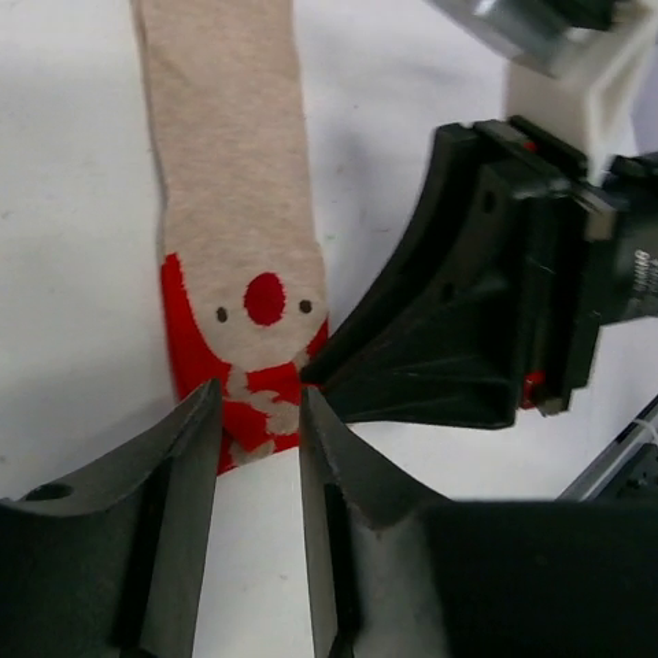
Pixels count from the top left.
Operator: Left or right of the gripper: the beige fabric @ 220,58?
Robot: left
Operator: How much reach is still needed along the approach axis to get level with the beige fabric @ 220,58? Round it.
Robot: 15 centimetres
